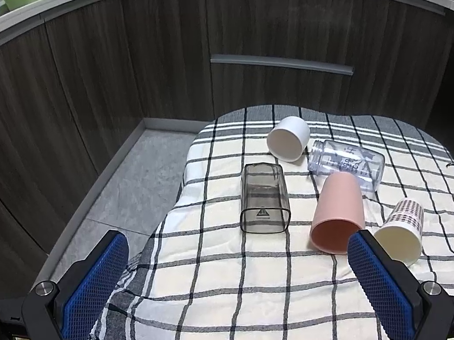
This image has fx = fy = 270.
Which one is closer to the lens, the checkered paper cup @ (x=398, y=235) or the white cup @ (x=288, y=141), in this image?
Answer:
checkered paper cup
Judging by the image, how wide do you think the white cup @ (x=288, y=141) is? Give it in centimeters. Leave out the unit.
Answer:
8
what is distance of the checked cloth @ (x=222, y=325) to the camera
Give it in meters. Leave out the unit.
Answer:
0.27
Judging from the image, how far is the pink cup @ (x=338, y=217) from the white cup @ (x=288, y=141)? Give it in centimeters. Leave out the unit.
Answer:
19
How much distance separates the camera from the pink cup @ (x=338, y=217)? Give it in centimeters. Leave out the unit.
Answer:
31
